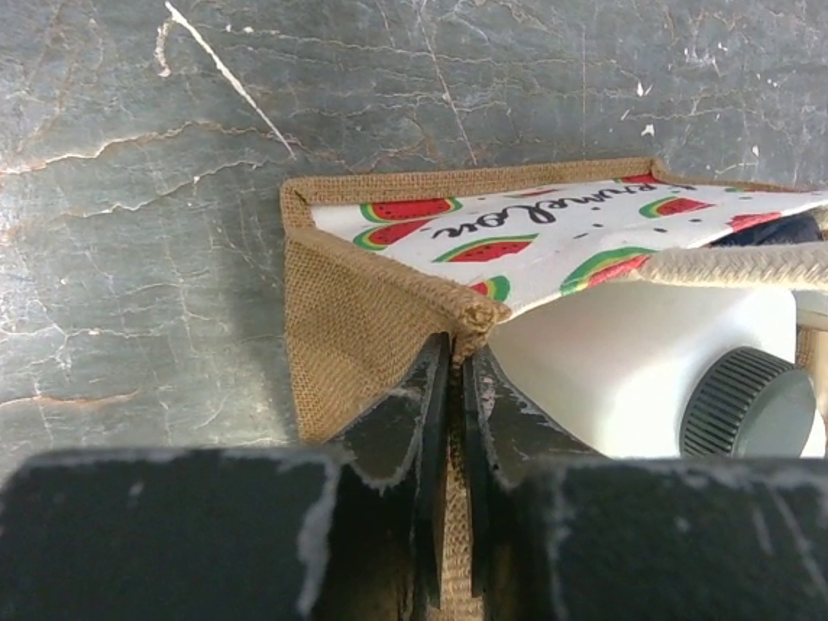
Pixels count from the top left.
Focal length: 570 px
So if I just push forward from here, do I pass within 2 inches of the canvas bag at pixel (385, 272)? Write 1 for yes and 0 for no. 1
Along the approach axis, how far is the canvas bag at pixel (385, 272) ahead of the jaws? 2.1 centimeters
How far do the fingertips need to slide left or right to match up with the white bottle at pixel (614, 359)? right by 3.7 centimeters
